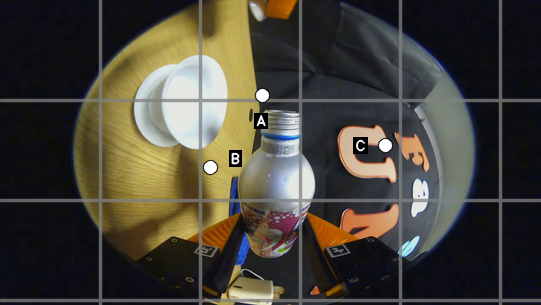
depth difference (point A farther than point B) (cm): 44
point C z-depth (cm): 48
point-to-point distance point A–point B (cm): 60
